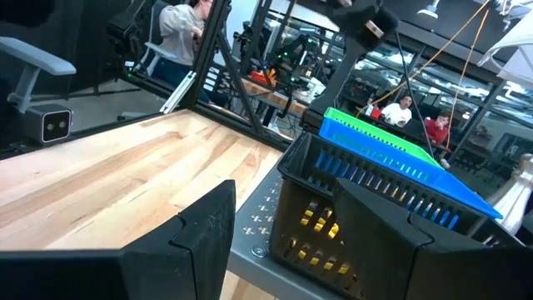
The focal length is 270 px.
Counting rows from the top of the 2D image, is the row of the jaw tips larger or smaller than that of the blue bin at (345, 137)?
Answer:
larger
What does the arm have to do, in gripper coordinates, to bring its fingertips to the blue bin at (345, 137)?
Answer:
8.4 cm right; 4.4 cm down; 21.0 cm forward
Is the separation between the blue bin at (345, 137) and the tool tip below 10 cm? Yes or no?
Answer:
no
